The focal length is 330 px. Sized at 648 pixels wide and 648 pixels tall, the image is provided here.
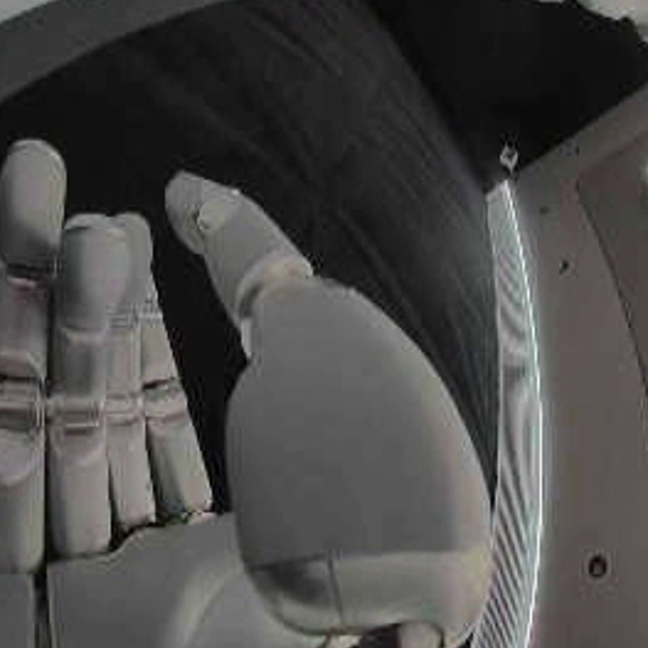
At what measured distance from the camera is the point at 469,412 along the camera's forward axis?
4.910 feet

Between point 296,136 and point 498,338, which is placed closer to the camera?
point 296,136

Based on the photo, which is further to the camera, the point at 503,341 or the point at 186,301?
the point at 503,341

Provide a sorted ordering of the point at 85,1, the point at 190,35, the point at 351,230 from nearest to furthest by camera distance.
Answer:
the point at 85,1
the point at 190,35
the point at 351,230

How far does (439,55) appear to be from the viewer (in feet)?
7.327

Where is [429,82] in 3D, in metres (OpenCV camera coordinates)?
(0.919, -1.474, 2.392)

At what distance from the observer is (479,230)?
2.276m

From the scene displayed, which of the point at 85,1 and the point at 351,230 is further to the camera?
the point at 351,230

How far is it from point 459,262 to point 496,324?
1.831 feet

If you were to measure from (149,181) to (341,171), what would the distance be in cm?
71.9

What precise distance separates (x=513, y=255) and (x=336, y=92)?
1.720m

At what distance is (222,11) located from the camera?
3.017ft

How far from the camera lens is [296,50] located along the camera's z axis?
117.6 cm

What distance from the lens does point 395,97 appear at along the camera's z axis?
1.777m

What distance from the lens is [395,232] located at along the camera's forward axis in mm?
1330

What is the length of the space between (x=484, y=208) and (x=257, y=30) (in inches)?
86.16

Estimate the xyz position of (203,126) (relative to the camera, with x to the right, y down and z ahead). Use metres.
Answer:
(-0.286, -0.410, 0.756)

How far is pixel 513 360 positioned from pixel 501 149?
1.465 metres

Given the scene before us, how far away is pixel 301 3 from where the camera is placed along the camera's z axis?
1.342 metres

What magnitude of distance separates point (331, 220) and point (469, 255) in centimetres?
126.2

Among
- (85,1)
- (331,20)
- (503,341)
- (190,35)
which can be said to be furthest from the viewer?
(503,341)

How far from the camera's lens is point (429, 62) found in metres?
2.290

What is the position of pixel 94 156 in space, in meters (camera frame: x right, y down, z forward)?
(-0.442, -0.282, 0.525)
